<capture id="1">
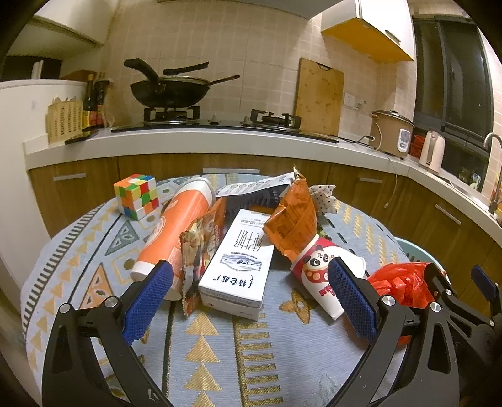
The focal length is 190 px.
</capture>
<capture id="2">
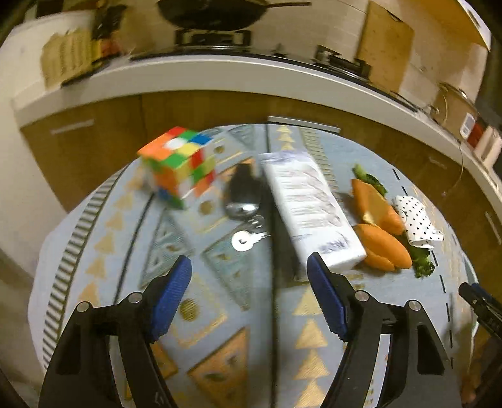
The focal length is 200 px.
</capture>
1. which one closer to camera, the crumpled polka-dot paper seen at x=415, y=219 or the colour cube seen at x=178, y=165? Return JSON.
{"estimate": "colour cube"}
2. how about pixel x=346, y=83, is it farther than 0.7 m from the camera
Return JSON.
{"estimate": false}
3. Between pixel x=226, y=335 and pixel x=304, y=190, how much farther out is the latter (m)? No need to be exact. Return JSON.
{"estimate_m": 0.05}
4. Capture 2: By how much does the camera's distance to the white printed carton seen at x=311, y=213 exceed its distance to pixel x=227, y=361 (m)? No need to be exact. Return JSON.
{"estimate_m": 0.05}
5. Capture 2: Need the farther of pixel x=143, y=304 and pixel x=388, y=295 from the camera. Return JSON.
{"estimate": "pixel x=388, y=295"}
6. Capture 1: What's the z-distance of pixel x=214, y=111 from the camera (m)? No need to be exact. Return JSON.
{"estimate_m": 0.90}
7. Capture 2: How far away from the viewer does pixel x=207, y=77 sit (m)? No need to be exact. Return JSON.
{"estimate_m": 0.25}
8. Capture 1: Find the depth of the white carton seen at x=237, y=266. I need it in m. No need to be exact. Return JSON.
{"estimate_m": 0.17}
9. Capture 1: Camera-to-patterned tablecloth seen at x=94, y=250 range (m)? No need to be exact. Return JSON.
{"estimate_m": 0.20}
